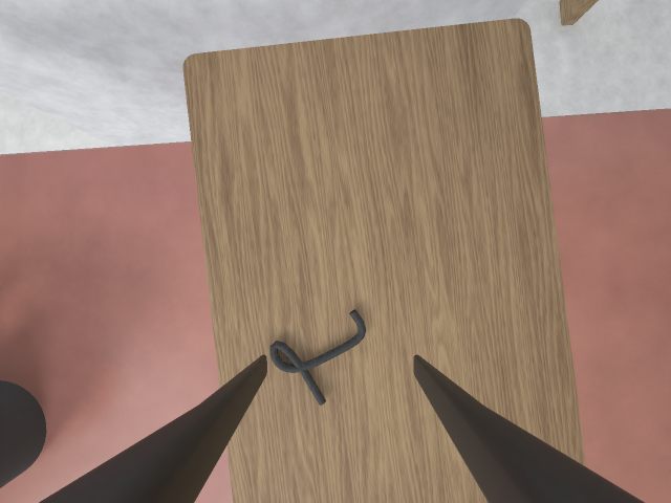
point <565, 140> sideways distance from gripper = 191 mm to the right.
closer_to_gripper point <649, 165> vs point <329, 129> = Point <329, 129>.
TCP to point <565, 140> along tool axis = 105 mm.
Fingers up or down in cam image for point <565, 140> = Up.
